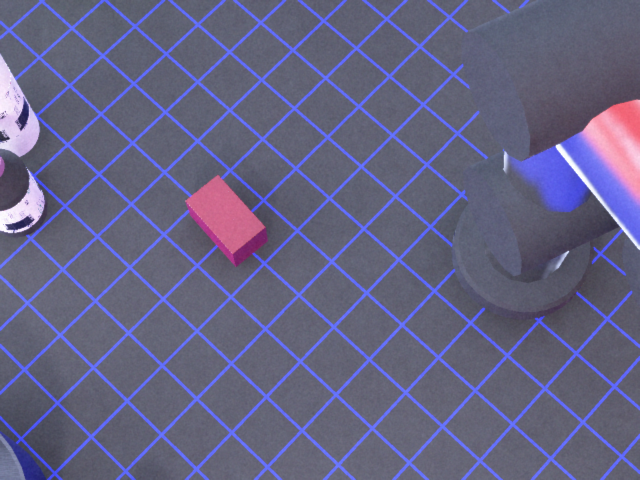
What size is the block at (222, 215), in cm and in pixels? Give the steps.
True size ~ 7.8 cm
Edge pixels: (199, 189), (254, 251)
Size in the image = sqrt((254 - 199)**2 + (251 - 189)**2) = 83 px
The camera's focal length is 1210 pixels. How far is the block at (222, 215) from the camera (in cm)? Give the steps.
Distance = focal length * true size / size in the image = 1210 * 7.8 / 83 = 113.7 cm
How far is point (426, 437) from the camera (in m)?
1.10
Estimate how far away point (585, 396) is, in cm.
111.3
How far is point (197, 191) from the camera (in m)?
1.13
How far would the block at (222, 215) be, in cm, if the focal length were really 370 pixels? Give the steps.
Distance = focal length * true size / size in the image = 370 * 7.8 / 83 = 34.8 cm
